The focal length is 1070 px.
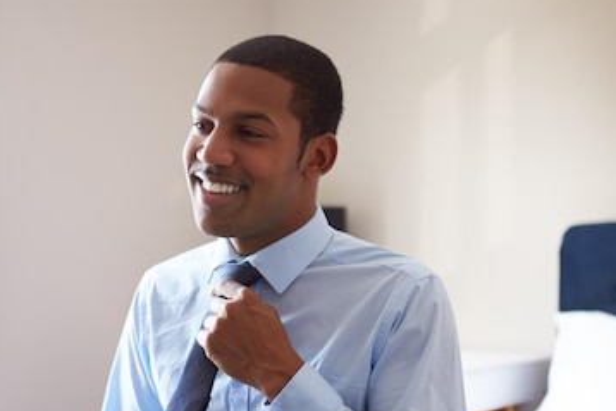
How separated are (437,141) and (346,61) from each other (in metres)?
0.50

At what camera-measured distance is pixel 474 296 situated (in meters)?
3.63

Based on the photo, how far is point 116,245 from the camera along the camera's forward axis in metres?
3.49

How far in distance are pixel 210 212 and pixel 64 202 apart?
76.4 inches

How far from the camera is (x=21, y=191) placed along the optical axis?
3185mm

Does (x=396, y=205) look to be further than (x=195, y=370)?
Yes

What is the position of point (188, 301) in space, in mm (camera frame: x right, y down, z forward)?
(-180, 146, 1616)

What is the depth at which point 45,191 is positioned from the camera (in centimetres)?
326

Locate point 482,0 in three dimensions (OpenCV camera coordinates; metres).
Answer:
(0.60, -0.70, 3.66)

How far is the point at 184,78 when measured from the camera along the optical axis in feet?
12.3

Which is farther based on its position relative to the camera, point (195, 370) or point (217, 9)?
point (217, 9)

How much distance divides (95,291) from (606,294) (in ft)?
5.26

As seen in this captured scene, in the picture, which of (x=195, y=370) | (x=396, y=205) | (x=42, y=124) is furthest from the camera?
(x=396, y=205)

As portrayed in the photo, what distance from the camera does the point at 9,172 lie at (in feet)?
10.3

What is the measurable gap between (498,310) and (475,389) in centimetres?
56

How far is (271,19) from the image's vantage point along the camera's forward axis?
4.15 m

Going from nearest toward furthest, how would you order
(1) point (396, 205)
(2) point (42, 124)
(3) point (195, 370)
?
(3) point (195, 370) < (2) point (42, 124) < (1) point (396, 205)

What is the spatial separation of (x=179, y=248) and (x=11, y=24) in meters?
0.96

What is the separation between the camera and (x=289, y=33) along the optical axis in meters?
4.15

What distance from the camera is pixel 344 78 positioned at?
3981 mm

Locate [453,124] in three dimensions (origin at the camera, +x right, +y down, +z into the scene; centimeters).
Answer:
(51, -28, 371)

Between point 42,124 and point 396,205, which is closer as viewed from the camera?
point 42,124

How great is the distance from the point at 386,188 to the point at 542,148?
25.0 inches
